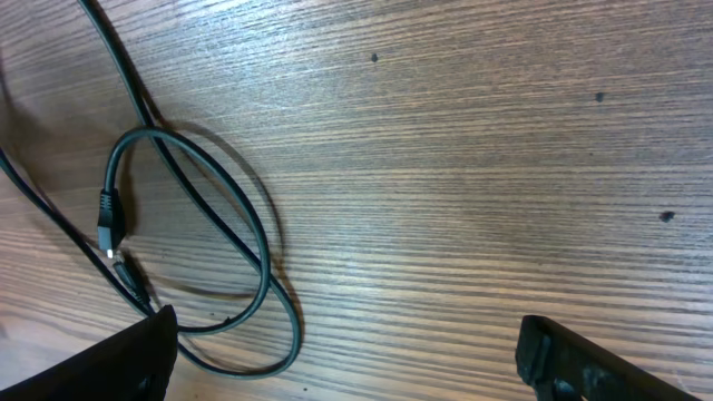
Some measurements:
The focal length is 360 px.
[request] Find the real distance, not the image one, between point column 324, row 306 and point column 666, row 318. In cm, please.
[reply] Approximately 16.7 centimeters
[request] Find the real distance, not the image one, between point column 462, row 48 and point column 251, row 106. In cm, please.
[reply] Approximately 10.2 centimeters
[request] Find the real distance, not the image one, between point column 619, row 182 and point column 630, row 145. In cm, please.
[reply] Approximately 1.5 centimeters
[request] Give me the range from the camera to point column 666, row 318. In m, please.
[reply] Approximately 0.154 meters
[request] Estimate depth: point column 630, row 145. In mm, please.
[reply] Approximately 133 millimeters
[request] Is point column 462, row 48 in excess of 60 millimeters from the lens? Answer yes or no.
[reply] Yes
